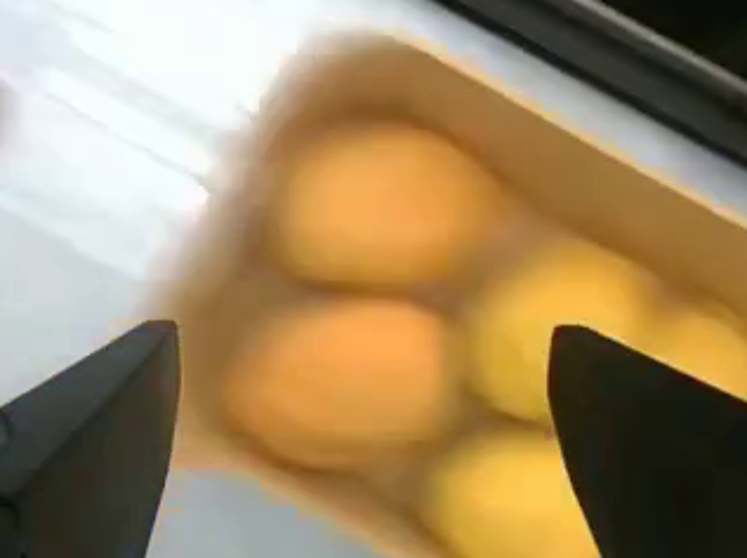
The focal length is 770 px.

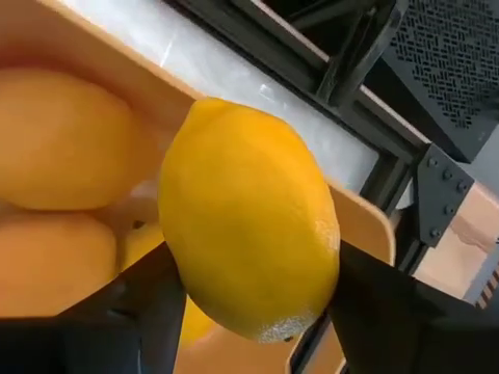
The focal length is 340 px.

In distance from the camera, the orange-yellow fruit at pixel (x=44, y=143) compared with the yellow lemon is farther.
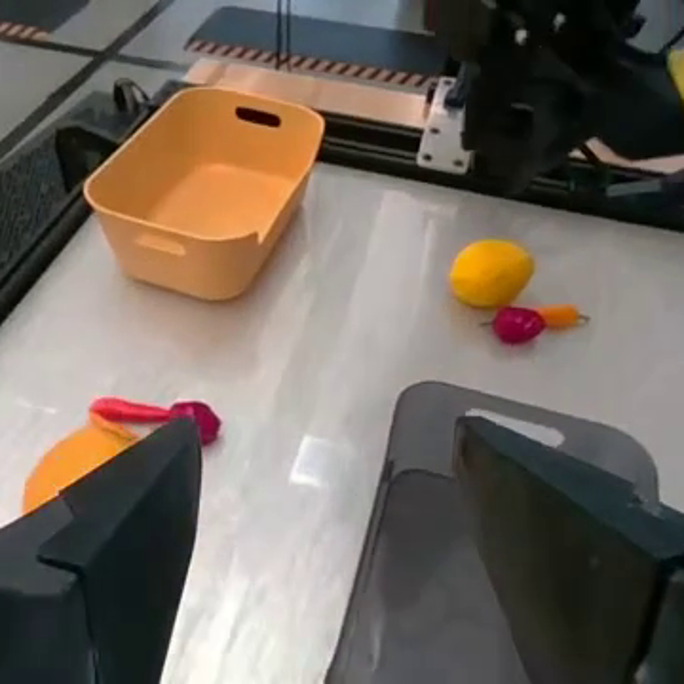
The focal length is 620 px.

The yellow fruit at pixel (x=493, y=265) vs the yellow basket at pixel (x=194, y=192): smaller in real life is the yellow fruit.
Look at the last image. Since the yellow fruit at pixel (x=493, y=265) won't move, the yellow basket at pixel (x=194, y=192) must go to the right in the image to meet it.
